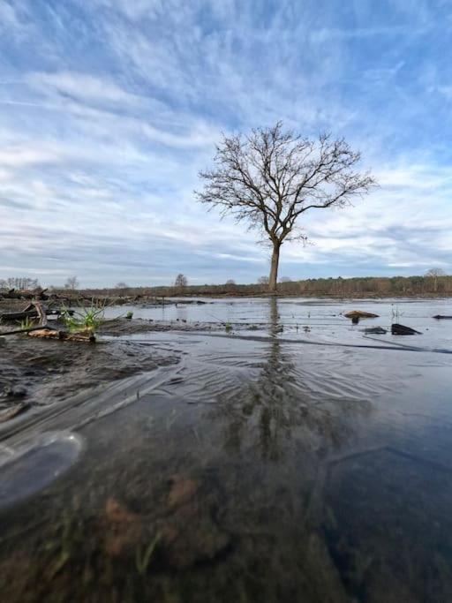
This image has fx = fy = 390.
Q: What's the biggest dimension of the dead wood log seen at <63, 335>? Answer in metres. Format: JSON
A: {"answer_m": 0.254}
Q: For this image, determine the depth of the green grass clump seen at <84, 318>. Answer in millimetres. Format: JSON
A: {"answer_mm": 1691}
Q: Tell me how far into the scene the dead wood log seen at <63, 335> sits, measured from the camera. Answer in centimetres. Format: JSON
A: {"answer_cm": 147.5}
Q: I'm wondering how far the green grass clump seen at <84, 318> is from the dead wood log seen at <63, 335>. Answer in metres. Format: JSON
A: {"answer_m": 0.222}
